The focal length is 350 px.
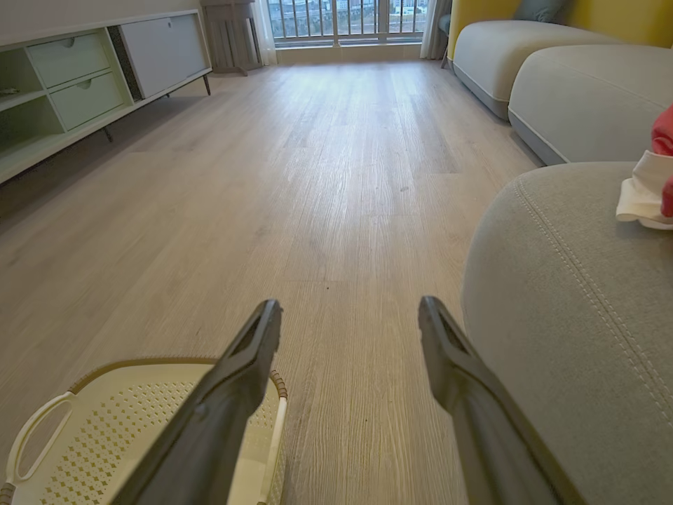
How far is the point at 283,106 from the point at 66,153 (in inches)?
46.05

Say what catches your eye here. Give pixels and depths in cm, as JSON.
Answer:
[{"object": "seat", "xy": [600, 315], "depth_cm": 25.4}]

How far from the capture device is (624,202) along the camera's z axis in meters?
0.302

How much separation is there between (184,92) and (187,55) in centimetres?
56.8

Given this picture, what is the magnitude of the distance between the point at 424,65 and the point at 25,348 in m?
3.257

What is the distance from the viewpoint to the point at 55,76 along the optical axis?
123.5cm

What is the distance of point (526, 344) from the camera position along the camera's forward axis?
340 millimetres

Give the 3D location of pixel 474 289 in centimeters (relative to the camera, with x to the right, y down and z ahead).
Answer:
(20.3, 5.4, 50.2)

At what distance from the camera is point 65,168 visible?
153.7 cm

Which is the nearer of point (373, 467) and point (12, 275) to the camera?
point (373, 467)

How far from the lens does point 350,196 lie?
114.0 cm

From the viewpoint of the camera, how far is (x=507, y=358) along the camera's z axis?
0.382 meters

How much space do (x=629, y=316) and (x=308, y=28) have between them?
13.519 ft

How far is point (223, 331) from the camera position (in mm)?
714

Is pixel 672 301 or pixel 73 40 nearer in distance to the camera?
pixel 672 301

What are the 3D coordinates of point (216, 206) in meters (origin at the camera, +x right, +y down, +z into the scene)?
(-0.398, -0.152, 1.155)

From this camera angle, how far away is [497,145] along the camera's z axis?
1407mm

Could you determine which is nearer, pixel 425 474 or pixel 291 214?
pixel 425 474
